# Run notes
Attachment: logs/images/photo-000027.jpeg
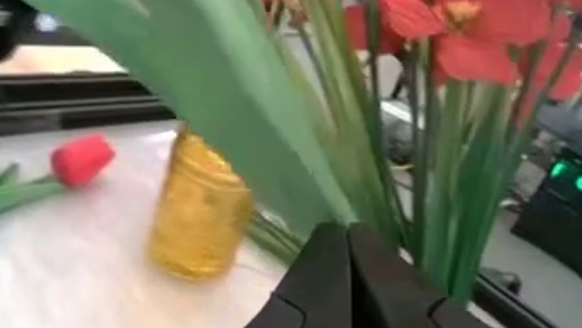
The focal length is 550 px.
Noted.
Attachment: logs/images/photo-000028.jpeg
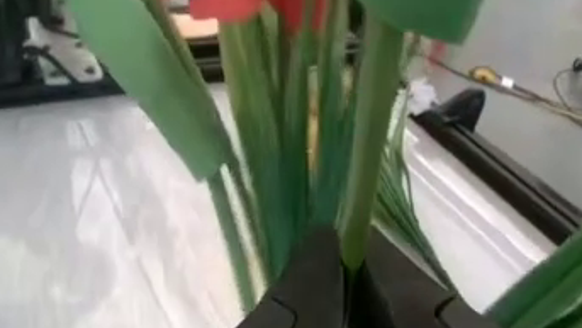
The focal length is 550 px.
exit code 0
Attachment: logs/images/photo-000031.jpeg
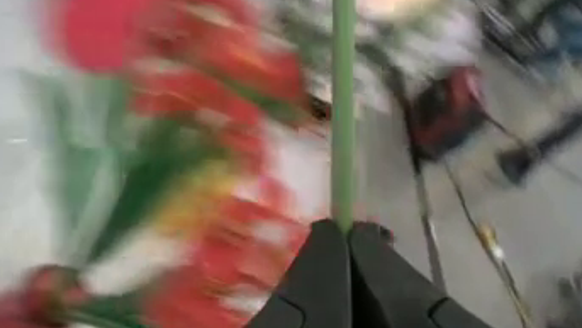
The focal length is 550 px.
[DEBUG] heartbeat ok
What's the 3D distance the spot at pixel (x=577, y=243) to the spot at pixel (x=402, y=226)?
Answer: 67.6 in
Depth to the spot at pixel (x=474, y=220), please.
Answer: 116.0 in
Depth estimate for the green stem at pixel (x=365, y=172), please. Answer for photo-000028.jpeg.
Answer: 3.6 in
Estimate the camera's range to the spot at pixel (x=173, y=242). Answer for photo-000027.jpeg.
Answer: 14.3 in
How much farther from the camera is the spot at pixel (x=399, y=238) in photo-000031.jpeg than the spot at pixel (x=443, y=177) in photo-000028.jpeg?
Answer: 76.0 in
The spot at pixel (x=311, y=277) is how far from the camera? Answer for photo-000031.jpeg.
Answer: 3.1 in
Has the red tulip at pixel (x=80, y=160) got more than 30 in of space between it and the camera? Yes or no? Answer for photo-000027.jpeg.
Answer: No
